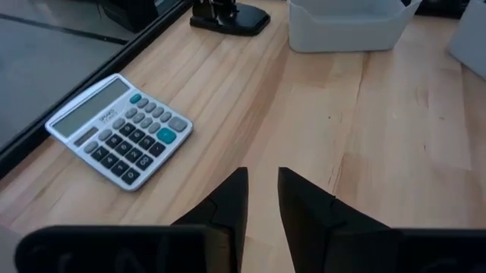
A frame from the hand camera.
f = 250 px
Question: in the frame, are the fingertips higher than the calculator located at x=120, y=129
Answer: No.

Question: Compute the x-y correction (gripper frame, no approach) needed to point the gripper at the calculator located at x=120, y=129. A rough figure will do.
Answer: Go 17 centimetres left and 4 centimetres down.

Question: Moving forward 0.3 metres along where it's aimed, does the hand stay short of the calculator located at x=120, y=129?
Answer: no

